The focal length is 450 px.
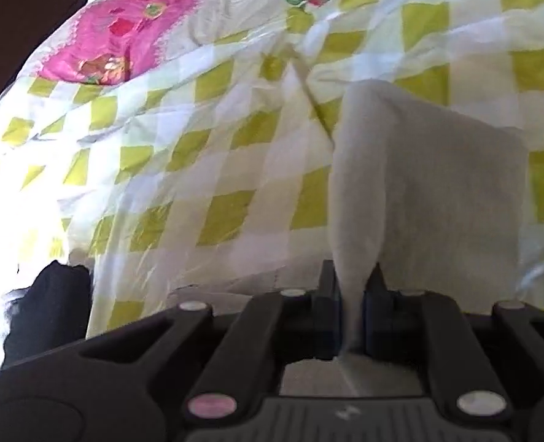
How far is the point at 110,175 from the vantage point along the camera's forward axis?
2.045 ft

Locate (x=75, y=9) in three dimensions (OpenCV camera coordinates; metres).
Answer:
(-0.602, -0.590, 1.156)

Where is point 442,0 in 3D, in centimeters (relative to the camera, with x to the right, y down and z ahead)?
(17.4, -22.8, 41.1)

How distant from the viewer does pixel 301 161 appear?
0.402 metres

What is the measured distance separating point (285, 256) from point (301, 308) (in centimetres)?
25.5

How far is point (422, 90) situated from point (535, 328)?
327 millimetres

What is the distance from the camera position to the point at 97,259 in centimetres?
53.4

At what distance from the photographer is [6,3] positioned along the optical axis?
3.247 feet

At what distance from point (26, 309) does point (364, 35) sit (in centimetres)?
51.5

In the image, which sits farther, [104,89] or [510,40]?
[104,89]

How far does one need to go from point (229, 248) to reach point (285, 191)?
0.231 feet

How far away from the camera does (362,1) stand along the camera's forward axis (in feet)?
1.668

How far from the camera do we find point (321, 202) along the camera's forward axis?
1.186ft

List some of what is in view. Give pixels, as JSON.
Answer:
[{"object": "pants", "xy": [433, 169]}]

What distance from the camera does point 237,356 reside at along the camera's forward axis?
2.89 inches

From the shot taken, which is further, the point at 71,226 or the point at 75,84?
the point at 75,84

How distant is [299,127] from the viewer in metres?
0.426
